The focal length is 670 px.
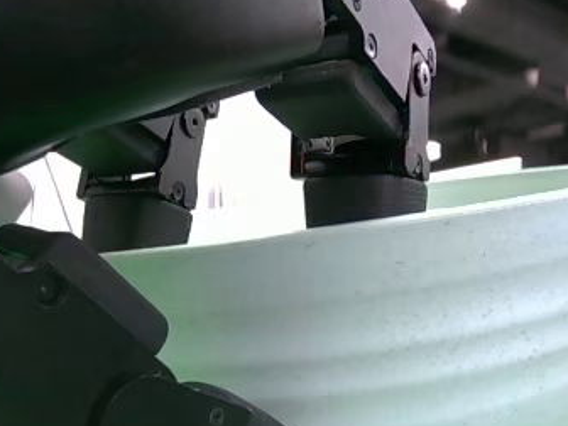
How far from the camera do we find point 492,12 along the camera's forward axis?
4799 millimetres

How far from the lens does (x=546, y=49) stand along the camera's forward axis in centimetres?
519.3

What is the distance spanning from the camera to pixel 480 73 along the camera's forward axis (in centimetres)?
562.7

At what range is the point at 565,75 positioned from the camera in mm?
5503

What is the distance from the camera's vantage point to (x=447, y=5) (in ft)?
15.614

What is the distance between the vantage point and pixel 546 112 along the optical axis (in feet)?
20.301

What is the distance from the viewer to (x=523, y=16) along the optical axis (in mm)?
4818

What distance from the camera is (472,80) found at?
18.906 feet

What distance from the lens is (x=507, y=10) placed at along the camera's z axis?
4.765 m
